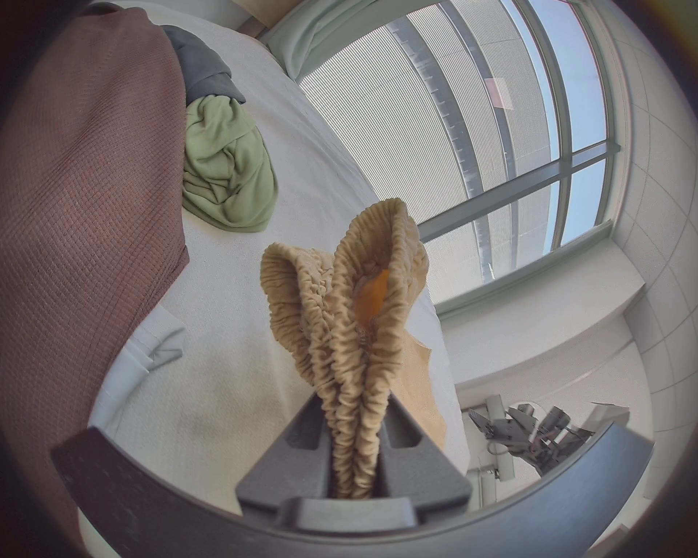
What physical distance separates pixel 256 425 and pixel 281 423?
0.067 feet

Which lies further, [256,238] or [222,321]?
[256,238]

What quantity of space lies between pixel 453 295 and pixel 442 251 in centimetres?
68.1

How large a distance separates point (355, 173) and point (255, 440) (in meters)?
0.84

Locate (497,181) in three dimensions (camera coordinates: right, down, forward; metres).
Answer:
(1.152, -0.758, 1.116)

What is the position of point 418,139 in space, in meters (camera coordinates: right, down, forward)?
(0.418, -0.842, 0.934)

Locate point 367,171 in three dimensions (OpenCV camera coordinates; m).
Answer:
(0.120, -0.685, 1.091)

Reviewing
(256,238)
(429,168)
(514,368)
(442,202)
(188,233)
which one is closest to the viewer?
(188,233)

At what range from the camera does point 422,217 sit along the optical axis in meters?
1.39

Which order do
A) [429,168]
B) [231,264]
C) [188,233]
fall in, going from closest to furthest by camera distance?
[188,233]
[231,264]
[429,168]

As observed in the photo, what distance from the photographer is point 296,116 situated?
367 millimetres

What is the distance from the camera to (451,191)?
1214mm

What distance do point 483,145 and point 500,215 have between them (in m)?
0.59

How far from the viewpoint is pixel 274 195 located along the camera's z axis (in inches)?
6.32

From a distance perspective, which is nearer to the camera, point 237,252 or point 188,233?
point 188,233

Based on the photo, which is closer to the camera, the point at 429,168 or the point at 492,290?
the point at 429,168

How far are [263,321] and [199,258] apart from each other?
6.4 centimetres

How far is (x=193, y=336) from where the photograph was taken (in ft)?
0.28

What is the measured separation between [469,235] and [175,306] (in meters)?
1.75

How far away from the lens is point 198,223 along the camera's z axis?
0.11 metres

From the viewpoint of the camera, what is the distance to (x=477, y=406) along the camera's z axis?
1.75 meters

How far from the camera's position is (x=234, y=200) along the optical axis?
12.0 centimetres

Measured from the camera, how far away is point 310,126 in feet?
1.40
